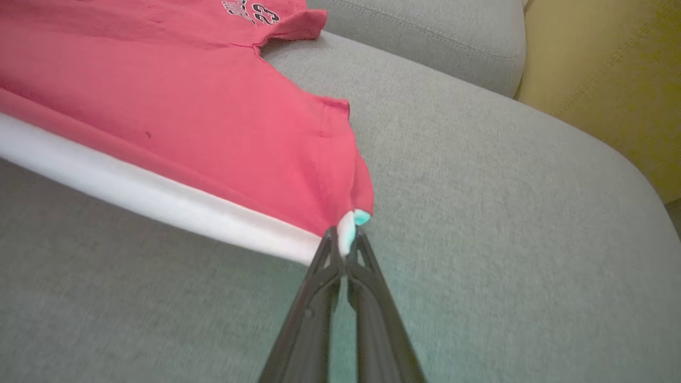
How far would I have to move to get from point (64, 71) to point (479, 225) in a straight line? I need it in cm. Answer in JSON.
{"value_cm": 28.9}
Distance of point (586, 213) from the lens? I need it in cm. Answer in JSON.
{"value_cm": 21.4}
Tell me which of point (167, 317) and point (486, 251) is more distant from the lens. Answer in JSON.
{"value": "point (486, 251)"}
How far does the camera sit from point (64, 71)? I need it in cm. Answer in JSON.
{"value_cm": 15.4}
How much is the distance from point (389, 21) to point (586, 213)? I need it in cm. Answer in JSON.
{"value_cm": 36.9}
between point (606, 222) and point (479, 225) which is further from camera
Answer in JSON.
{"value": "point (606, 222)"}
